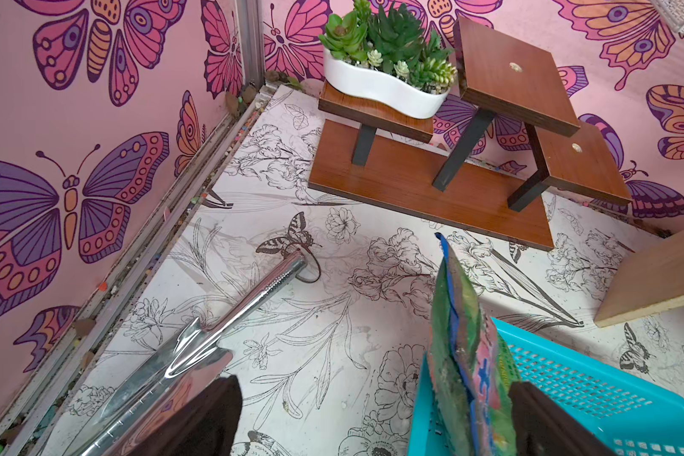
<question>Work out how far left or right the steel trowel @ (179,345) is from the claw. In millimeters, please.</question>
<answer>Left by 213 millimeters.</answer>
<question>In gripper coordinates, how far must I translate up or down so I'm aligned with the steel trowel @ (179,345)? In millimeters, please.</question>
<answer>Down by 153 millimeters.</answer>
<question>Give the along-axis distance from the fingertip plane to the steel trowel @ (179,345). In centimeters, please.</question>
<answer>16.4 centimeters.</answer>
